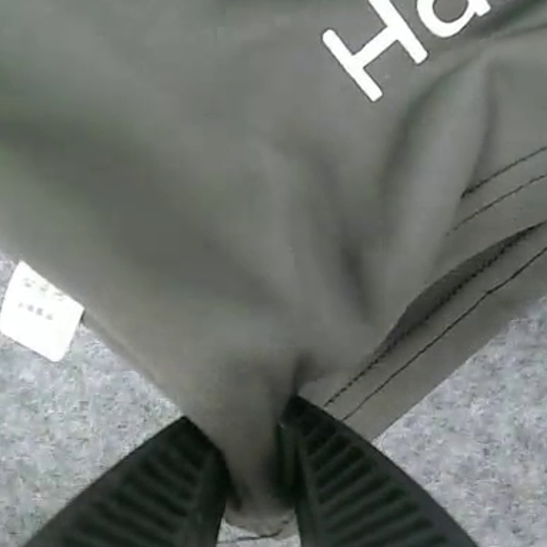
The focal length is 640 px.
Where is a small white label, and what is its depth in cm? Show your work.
Position in the image: (37, 312)
Opposite edges: (5, 294), (74, 332)
Apparent span = √((74 − 5)² + (332 − 294)²) = 79 px
Actual span ≈ 2.1 cm
Depth = focal length × actual span ÷ apparent span = 640 × 2.1 ÷ 79 = 17.0 cm
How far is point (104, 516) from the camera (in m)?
0.094
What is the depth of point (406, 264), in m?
0.156
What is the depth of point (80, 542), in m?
0.088
